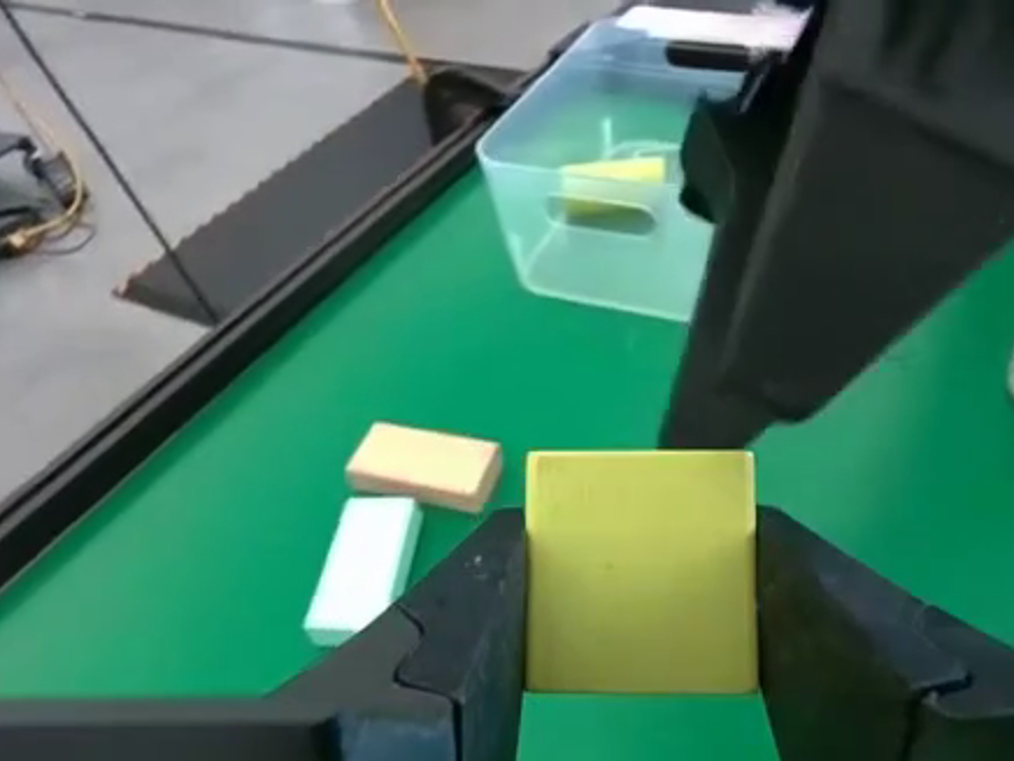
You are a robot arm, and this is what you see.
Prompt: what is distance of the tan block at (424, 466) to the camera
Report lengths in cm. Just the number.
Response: 32.4

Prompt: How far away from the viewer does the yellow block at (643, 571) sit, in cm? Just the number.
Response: 9.7

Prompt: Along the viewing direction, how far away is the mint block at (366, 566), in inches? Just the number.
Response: 11.5

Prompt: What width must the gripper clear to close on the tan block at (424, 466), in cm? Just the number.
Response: 3.1

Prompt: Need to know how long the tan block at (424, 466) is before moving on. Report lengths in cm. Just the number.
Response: 6.5

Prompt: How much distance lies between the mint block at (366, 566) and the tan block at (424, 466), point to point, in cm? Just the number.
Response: 5.2

